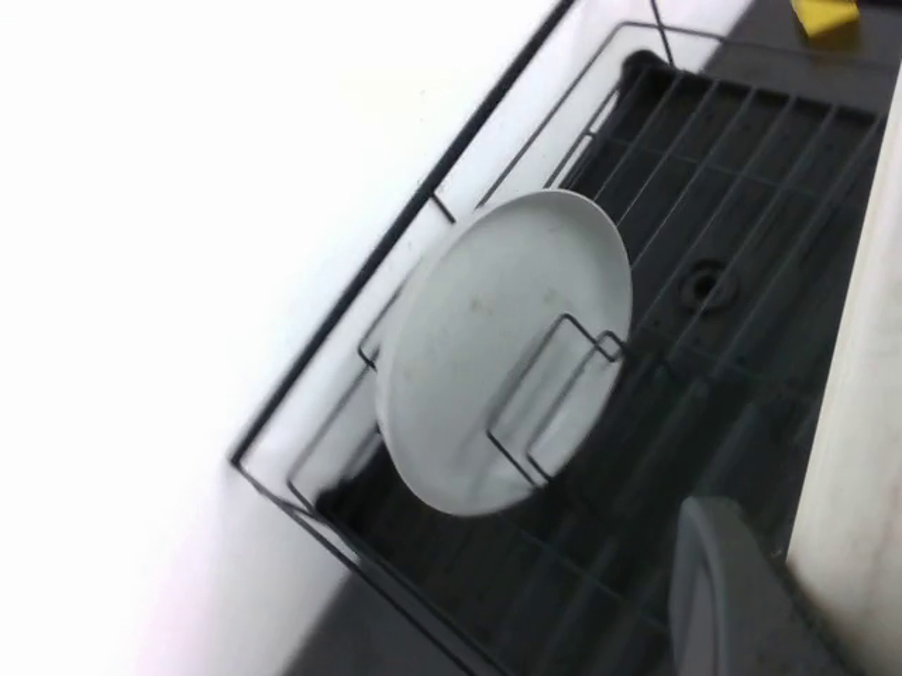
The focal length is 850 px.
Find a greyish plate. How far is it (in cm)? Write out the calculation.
Position in the image: (501, 352)
Endpoints: (409, 489), (598, 205)
Span in pixels = sqrt((598 - 409)**2 + (489 - 205)**2) = 341 px
Real span ~ 18.4 cm
Depth = focal length * real span / span in pixels = 850 * 18.4 / 341 = 45.9 cm
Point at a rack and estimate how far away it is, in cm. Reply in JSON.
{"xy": [760, 155], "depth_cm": 63.1}
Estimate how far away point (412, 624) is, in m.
0.589
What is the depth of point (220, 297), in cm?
45.4
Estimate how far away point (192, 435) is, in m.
0.477
